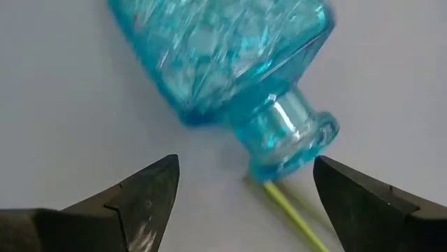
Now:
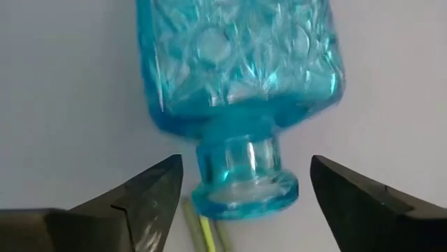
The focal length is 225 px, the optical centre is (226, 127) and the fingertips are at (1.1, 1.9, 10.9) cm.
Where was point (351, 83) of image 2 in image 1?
out of view
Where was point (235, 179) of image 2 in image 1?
[278, 138]
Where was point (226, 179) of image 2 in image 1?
[272, 141]
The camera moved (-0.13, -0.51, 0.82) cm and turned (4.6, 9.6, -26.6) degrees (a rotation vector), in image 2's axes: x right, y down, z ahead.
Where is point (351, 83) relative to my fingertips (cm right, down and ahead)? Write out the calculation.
Match in image 1: out of view, so can't triangulate
Estimated depth ≈ 17.4 cm
Right of the camera = (x - centre x) × depth / focal length = (351 - 226) × 17.4 / 225 = 9.7 cm
Down from the camera = (y - centre y) × depth / focal length = (83 - 127) × 17.4 / 225 = -3.4 cm
Offset = (right, down, depth) - fingertips = (9.7, -3.4, 17.4) - (1.1, 1.9, 10.9) = (8.6, -5.3, 6.5) cm
Between the fingers? no
